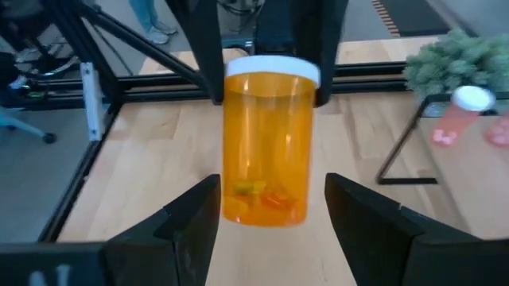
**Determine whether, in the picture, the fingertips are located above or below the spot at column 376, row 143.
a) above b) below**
b) below

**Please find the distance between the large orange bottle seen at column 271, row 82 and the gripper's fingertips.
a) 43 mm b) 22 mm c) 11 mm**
a) 43 mm

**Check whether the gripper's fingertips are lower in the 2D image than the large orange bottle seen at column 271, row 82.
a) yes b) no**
a) yes

